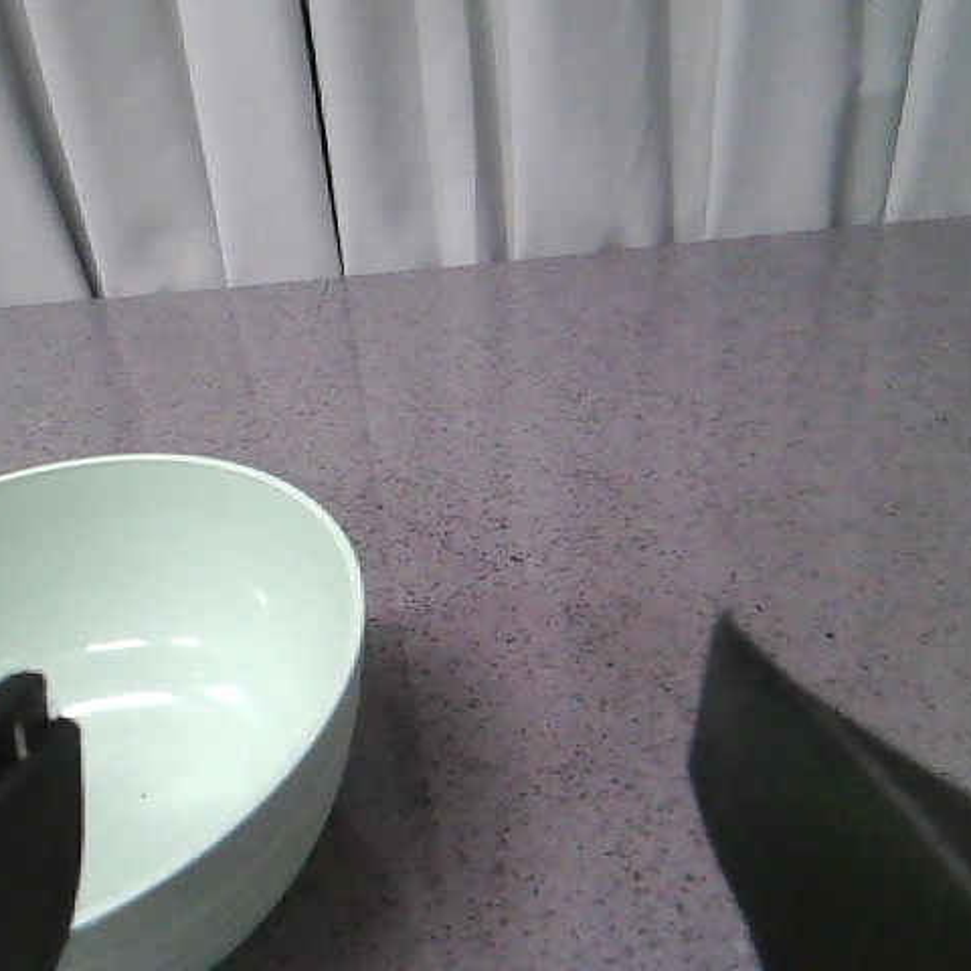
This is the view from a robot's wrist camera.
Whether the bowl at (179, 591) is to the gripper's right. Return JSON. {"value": false}
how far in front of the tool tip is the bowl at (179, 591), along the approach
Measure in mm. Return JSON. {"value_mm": 229}
